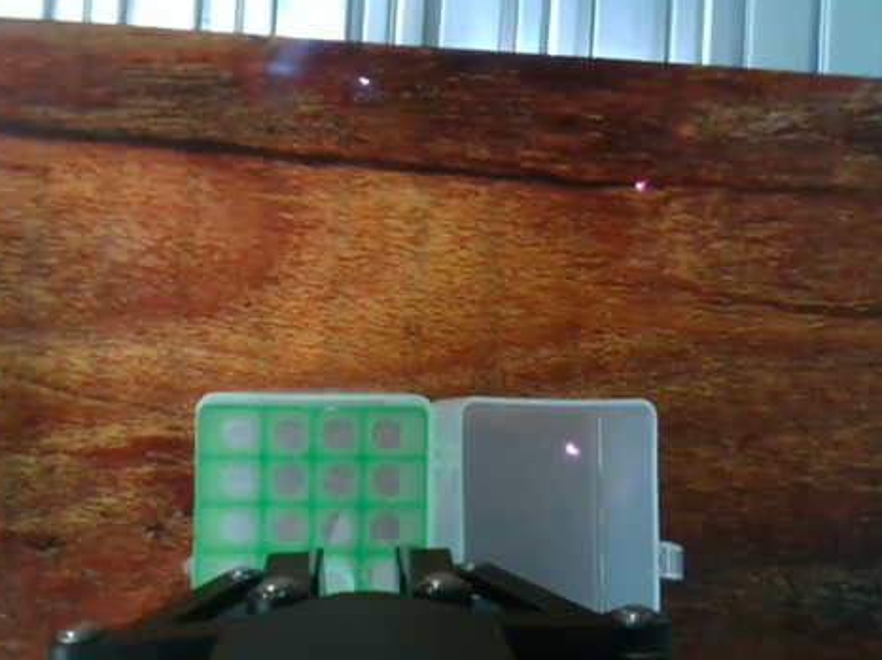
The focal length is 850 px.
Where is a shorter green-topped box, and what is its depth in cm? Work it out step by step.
Location: (313, 458)
Opposite edges: (196, 490), (427, 494)
Apparent span = sqrt((427 - 196)**2 + (494 - 490)**2) = 231 px
True span ~ 8.3 cm
Depth = focal length * true span / apparent span = 850 * 8.3 / 231 = 30.5 cm
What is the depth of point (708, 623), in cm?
43.5
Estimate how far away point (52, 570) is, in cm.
43.9
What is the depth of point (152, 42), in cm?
44.8
